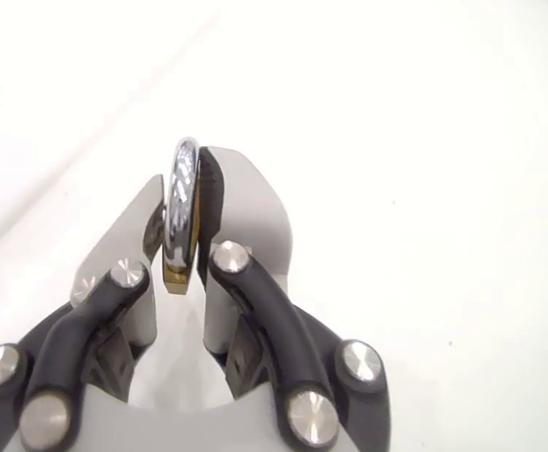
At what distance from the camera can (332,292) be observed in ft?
0.610

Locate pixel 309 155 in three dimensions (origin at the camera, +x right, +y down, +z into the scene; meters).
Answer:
(0.020, -0.041, 0.209)

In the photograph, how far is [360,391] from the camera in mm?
76

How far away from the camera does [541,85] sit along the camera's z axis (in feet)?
0.870

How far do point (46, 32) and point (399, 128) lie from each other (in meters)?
0.242

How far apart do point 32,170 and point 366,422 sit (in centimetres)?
18.8

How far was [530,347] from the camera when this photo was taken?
198 millimetres

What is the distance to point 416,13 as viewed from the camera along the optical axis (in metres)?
0.272

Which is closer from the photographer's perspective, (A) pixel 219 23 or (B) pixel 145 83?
(B) pixel 145 83

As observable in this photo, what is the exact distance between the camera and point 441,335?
0.625 ft

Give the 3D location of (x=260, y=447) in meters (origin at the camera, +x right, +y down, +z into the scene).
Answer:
(-0.002, 0.036, 0.062)

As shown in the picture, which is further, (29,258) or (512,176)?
(512,176)

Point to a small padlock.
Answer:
(175, 219)

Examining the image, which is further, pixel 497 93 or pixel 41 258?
pixel 497 93

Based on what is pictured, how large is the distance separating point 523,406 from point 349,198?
12.1 cm

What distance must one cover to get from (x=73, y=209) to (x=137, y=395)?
0.094m

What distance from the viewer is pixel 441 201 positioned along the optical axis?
216mm

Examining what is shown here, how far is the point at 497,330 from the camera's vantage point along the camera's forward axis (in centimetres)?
19.7
